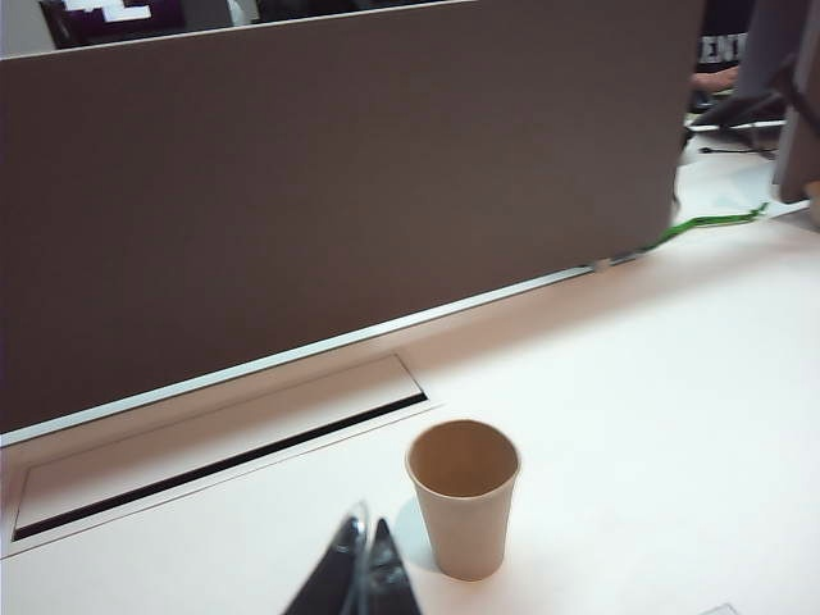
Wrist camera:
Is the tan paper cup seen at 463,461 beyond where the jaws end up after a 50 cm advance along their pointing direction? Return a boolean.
False
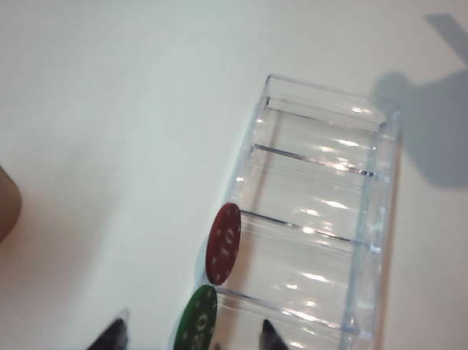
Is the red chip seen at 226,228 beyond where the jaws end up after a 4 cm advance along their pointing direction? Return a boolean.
True
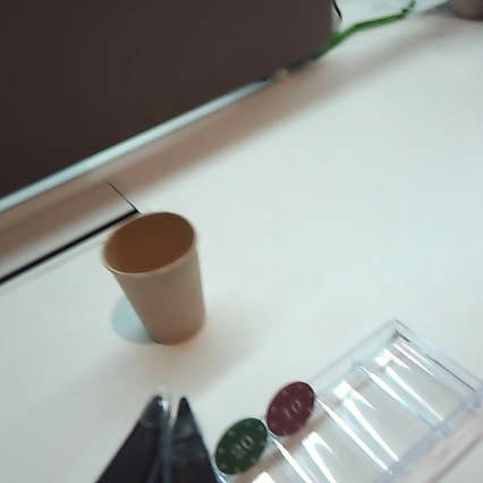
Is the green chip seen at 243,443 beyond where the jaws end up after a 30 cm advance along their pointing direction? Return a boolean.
False
